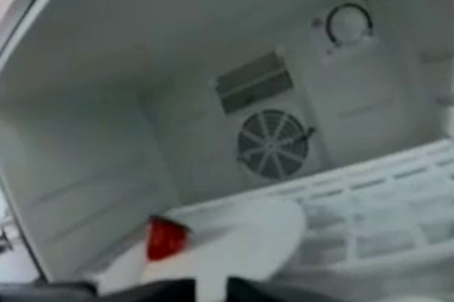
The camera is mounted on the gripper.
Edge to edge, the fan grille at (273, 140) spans 0.081 m.
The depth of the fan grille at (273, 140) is 0.287 m.
